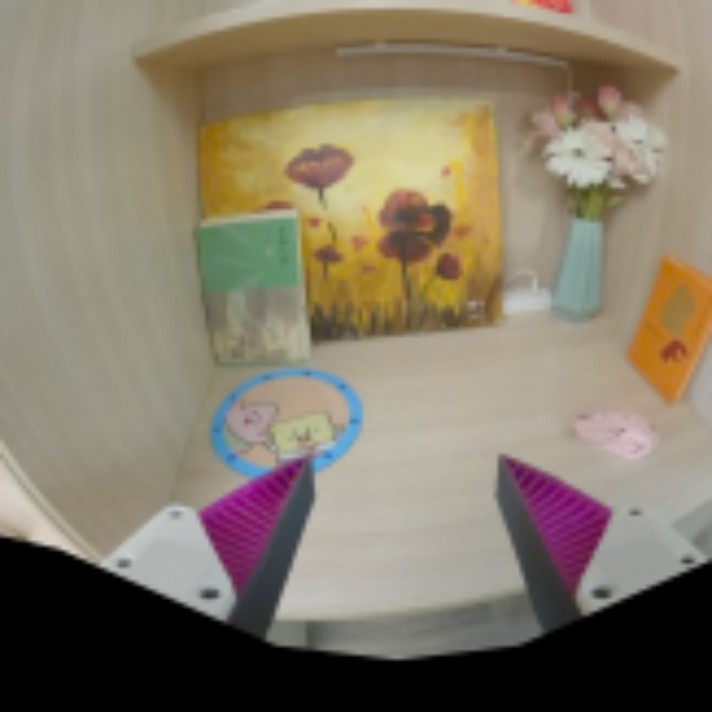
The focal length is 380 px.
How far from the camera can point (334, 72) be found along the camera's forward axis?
1.643 feet

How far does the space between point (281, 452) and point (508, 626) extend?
88.8 centimetres

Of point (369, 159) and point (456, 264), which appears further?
point (456, 264)

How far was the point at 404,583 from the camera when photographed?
0.318m

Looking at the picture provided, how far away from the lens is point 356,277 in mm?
619

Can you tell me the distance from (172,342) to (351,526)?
33.1cm

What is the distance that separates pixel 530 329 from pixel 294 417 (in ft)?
1.417

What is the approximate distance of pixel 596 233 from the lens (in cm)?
52.9

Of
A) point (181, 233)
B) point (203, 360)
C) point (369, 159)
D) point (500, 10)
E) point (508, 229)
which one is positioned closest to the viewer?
point (500, 10)

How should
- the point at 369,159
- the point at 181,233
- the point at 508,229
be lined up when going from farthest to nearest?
1. the point at 508,229
2. the point at 369,159
3. the point at 181,233

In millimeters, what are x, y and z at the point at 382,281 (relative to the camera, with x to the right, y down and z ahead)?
(42, -122, 621)

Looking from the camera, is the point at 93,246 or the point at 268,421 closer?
the point at 93,246

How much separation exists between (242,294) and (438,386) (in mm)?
337

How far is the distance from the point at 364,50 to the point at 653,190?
0.519 m

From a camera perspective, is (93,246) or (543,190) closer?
(93,246)

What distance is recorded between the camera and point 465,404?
0.511 meters

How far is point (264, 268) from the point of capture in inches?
22.54

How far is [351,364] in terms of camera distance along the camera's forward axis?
2.022ft

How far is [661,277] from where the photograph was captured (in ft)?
1.394

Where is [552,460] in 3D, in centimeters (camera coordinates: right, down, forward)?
(23.2, 13.4, 40.8)

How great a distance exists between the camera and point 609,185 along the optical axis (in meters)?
0.476

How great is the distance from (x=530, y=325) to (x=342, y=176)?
0.422m

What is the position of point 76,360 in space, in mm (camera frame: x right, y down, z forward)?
(-257, 13, 276)
